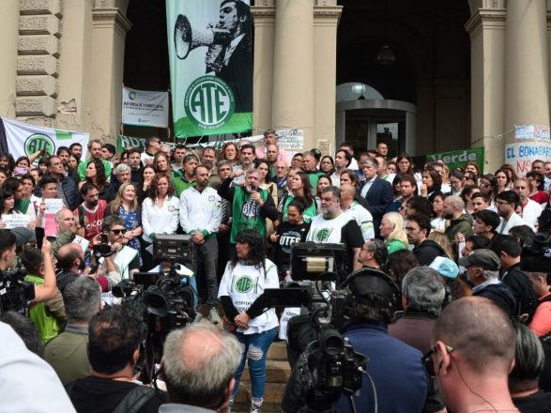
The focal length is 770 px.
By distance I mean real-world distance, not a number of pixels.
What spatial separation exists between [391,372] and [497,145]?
12.4 metres

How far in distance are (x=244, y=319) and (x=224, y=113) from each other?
25.7 ft

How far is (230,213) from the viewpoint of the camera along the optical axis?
10.0m

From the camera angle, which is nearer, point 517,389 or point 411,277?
point 517,389

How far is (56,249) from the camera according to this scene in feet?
25.2

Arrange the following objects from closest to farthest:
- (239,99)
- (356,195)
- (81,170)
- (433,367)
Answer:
(433,367), (356,195), (81,170), (239,99)

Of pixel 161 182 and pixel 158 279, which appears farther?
pixel 161 182

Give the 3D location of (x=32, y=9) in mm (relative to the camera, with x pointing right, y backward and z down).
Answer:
(-5068, -15901, -4101)

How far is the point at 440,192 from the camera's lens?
10.4 meters

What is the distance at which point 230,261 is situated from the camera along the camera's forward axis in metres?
7.59

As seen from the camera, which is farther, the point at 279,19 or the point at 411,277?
the point at 279,19

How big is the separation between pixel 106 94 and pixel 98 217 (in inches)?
279

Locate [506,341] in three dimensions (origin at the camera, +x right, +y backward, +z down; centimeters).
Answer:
(73, -246, 42)

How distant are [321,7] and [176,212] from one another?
746 centimetres

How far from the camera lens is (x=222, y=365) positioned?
2.70 m

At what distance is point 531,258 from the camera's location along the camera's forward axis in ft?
14.5

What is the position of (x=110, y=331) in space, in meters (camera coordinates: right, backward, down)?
(-0.75, -3.50, 0.57)

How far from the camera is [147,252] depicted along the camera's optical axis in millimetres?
9572

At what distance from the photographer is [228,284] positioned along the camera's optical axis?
7398 mm

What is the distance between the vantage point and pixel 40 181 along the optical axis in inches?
396

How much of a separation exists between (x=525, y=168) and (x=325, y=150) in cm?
377

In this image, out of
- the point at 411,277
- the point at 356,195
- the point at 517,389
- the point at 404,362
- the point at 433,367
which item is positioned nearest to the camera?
the point at 433,367

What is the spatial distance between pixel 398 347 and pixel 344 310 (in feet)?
1.07
